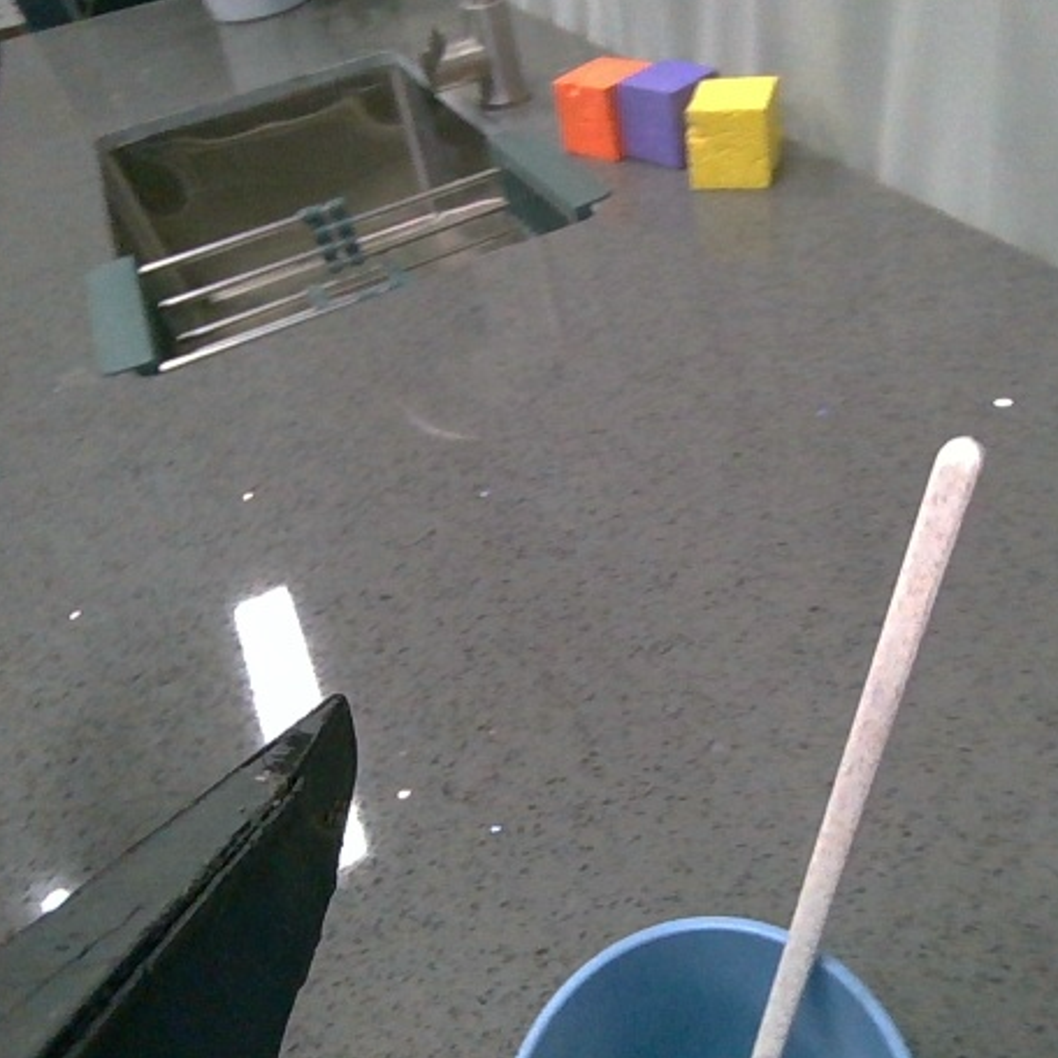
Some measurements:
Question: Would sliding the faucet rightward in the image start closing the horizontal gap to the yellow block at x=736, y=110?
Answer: yes

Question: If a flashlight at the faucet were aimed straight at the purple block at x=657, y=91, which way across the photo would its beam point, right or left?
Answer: right

